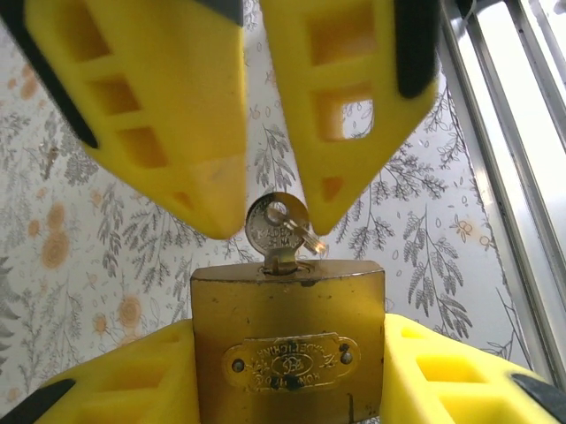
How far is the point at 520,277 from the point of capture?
0.701ft

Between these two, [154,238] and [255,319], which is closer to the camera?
[255,319]

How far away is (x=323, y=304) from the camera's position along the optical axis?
0.078 meters

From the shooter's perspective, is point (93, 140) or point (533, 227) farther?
point (533, 227)

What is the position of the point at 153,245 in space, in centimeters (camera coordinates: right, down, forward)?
(-13.0, 3.2, 33.6)

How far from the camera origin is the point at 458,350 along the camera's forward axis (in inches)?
2.76

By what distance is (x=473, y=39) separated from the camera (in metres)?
0.265

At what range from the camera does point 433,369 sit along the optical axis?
0.069 m

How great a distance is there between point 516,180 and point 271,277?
219 mm

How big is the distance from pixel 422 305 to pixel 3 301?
18.24 inches

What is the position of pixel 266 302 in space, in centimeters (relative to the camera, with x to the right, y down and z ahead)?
(-0.4, 2.0, 7.7)

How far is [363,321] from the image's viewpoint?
0.081m

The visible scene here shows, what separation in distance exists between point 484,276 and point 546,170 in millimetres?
81

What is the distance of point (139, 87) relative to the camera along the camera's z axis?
67 millimetres

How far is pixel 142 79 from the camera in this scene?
6.6cm

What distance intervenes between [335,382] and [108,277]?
337mm

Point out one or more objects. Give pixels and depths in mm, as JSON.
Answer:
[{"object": "brass padlock", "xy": [287, 336], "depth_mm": 78}, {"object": "small metal key", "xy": [277, 228], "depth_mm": 85}]

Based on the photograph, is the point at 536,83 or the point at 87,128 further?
the point at 536,83
